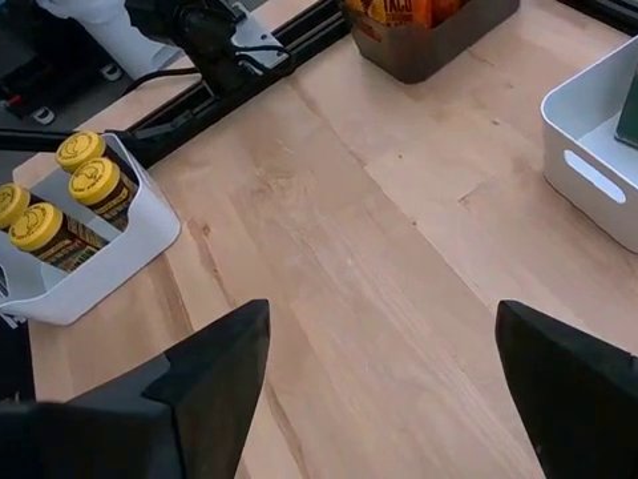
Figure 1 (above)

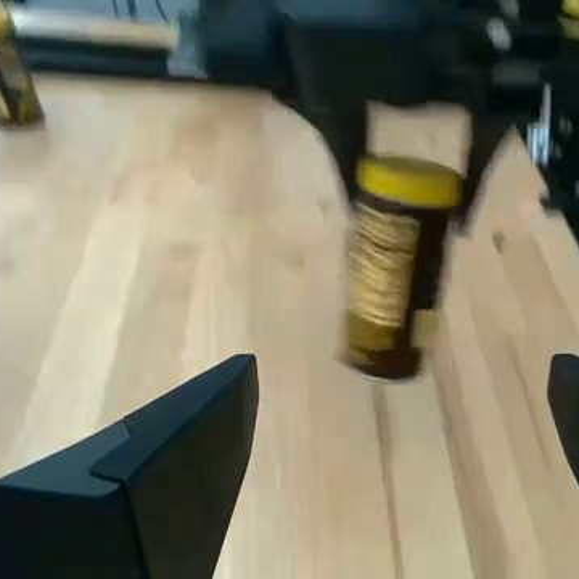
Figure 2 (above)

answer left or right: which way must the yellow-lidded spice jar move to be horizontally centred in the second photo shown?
Left
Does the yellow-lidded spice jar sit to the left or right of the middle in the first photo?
Left
